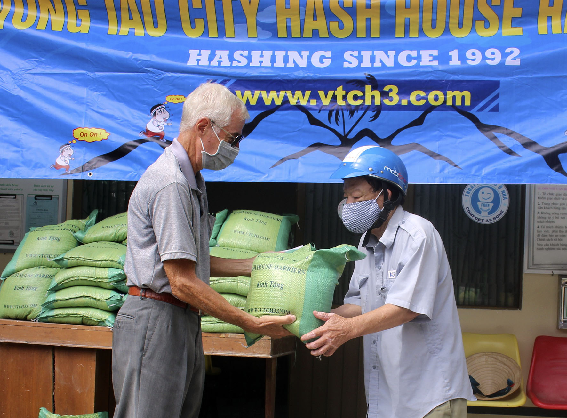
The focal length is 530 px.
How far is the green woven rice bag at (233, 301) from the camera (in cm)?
346.9
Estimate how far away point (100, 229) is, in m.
3.93
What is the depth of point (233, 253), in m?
3.68
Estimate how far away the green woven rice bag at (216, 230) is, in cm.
410.5
